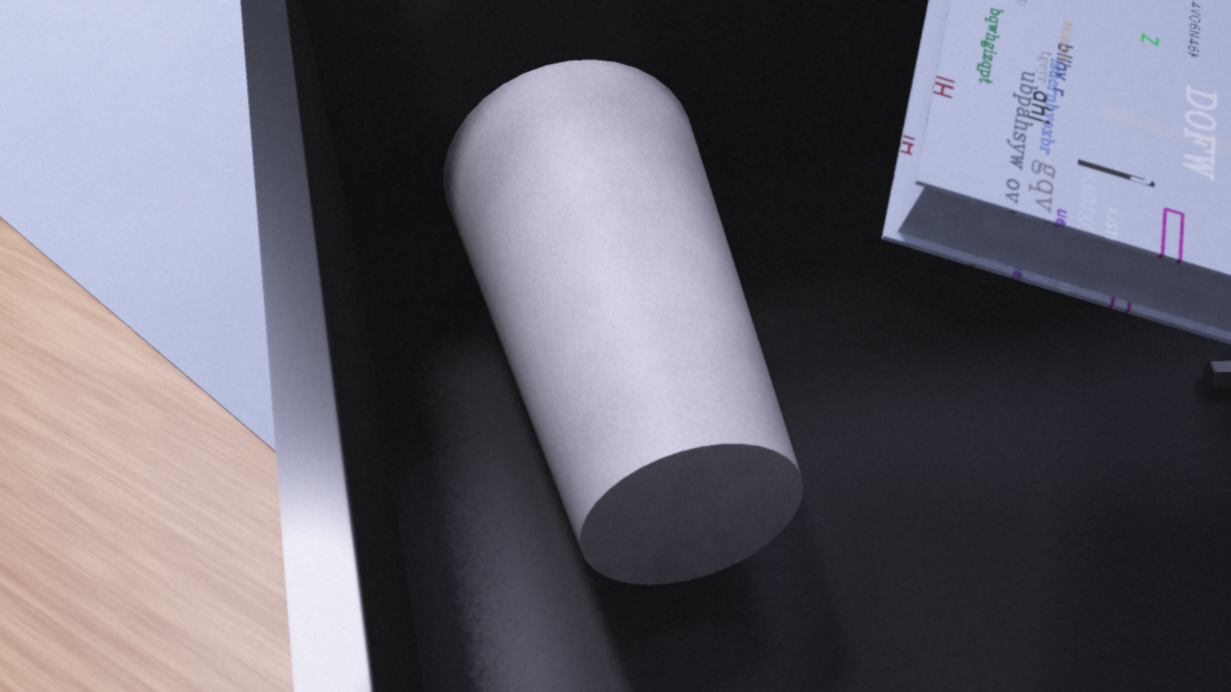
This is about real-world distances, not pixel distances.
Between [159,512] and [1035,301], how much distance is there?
0.23 metres

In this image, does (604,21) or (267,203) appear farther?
(604,21)

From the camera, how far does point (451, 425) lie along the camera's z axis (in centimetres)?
30.3

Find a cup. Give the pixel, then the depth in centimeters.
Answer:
[623, 320], 24.6 centimeters

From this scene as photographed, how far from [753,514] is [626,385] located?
3.8 centimetres

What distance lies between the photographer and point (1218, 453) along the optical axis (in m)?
0.29

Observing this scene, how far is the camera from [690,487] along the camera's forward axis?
23.6cm

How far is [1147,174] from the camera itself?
0.627 ft

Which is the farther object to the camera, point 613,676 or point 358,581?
point 613,676

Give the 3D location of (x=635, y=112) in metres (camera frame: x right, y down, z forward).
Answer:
(0.005, -0.054, 0.286)

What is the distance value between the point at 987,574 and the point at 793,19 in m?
0.15

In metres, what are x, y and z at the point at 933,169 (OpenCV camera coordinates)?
(0.048, -0.027, 0.186)

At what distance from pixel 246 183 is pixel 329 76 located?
0.246 ft

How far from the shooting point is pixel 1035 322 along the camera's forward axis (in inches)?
12.79

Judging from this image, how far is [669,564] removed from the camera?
10.03 inches

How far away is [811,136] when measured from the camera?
36.3 cm

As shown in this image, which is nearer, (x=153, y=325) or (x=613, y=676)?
(x=613, y=676)

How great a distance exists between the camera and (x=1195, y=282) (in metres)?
0.19
